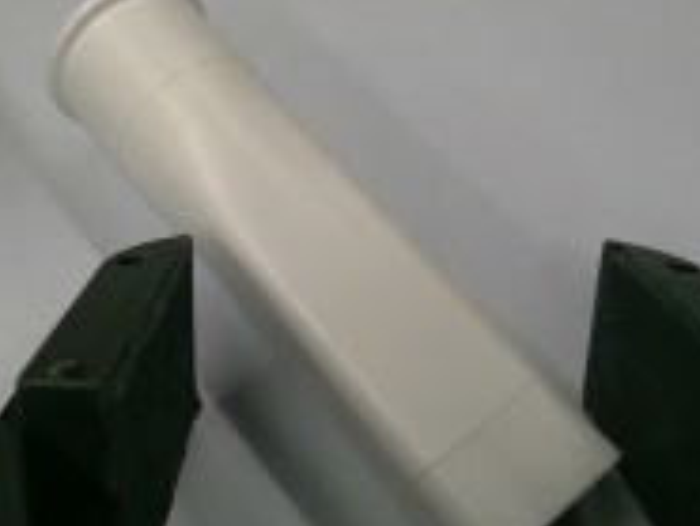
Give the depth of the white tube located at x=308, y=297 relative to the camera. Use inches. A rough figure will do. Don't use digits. four inches
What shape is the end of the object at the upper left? Round, with a raised rim
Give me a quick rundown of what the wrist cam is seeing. A long off-white object lies diagonally across a plain light grey surface, running from upper left to lower right. Two dark gripper fingers come in from the left and right edges, with the object between them. The image is a bit soft and there are shadows on the surface.
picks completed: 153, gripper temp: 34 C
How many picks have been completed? 153 picks have been completed.
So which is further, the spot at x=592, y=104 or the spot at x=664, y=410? the spot at x=592, y=104
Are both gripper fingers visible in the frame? Yes, both are visible.
